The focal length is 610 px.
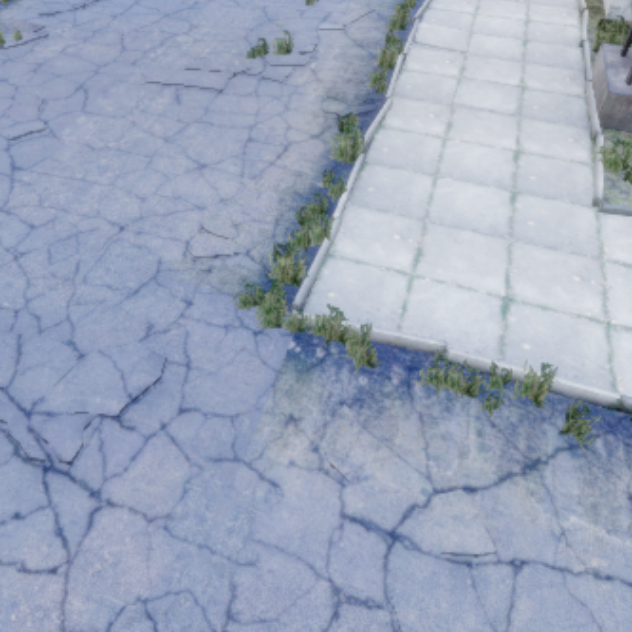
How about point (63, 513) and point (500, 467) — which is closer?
point (63, 513)

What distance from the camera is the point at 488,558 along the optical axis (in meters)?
5.13

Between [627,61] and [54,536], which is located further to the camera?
[627,61]

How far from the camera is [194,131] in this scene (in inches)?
342

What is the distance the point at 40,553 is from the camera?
482 cm

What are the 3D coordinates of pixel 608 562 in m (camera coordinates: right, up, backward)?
(2.13, -1.76, -5.21)

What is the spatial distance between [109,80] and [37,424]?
21.5ft

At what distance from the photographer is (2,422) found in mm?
5435

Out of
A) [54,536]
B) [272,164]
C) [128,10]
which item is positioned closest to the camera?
[54,536]

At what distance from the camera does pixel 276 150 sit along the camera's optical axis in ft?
27.8

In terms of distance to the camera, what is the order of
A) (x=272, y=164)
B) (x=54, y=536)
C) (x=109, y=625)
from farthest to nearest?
(x=272, y=164), (x=54, y=536), (x=109, y=625)

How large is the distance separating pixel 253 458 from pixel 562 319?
3562 millimetres

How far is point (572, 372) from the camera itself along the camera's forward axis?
6.32 m

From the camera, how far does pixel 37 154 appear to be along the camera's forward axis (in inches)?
318

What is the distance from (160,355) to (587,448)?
12.8 feet

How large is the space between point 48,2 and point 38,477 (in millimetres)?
10790

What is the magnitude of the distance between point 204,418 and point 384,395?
1.68 meters

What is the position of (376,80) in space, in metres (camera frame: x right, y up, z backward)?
(1.01, 3.97, -9.82)

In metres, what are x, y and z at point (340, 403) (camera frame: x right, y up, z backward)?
(0.19, -0.75, -5.89)

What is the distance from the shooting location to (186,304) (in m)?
6.51

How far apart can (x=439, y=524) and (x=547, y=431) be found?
1.40 metres

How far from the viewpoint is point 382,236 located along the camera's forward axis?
7422mm

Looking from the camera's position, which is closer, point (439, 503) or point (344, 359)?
point (439, 503)
